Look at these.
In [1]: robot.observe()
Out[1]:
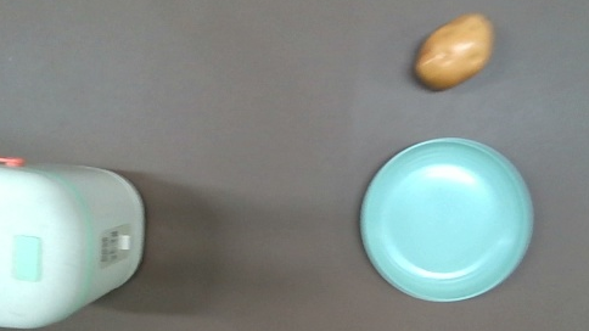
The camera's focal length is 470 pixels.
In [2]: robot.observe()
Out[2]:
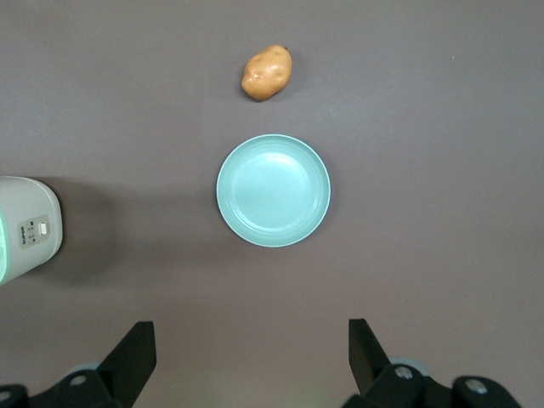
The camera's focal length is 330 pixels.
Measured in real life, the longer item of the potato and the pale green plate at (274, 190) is the pale green plate.
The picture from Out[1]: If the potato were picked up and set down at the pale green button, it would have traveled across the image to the left.
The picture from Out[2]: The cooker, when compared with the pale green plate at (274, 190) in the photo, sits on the left.
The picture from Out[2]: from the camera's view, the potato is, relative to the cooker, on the right.
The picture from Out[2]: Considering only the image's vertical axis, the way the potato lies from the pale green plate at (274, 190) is up.
